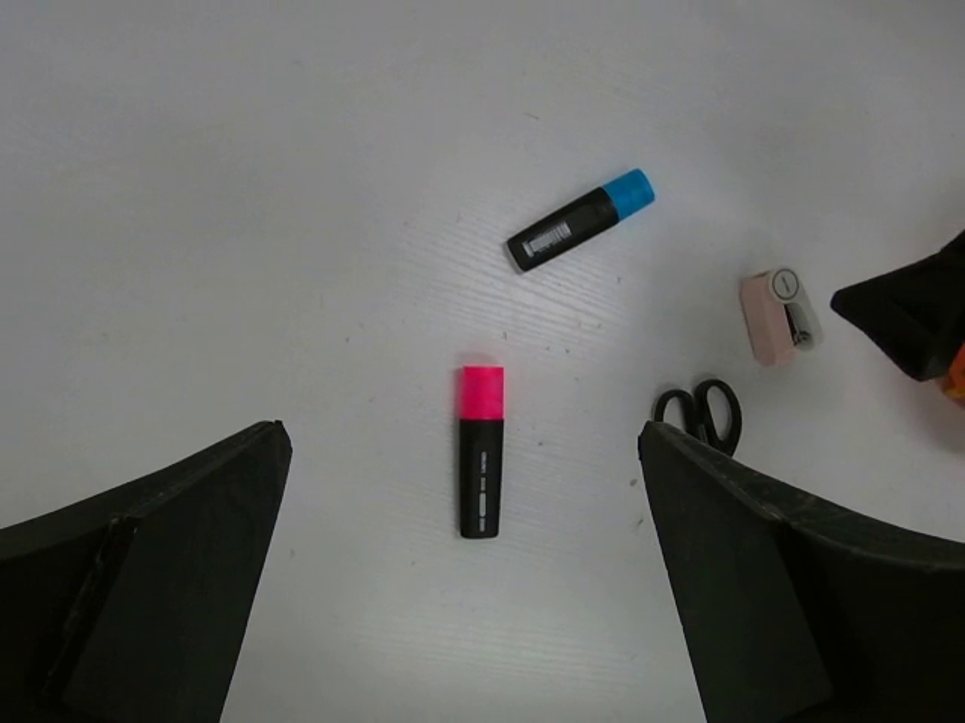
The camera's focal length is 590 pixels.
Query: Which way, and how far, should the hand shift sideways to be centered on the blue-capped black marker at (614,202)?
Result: Right: 8.9cm
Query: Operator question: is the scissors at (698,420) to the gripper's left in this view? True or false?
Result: False
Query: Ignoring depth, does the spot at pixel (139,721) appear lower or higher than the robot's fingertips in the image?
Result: Lower
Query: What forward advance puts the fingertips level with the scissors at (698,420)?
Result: 14.3cm
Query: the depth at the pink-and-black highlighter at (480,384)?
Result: 35.4cm
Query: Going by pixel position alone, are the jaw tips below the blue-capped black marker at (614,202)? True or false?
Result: True
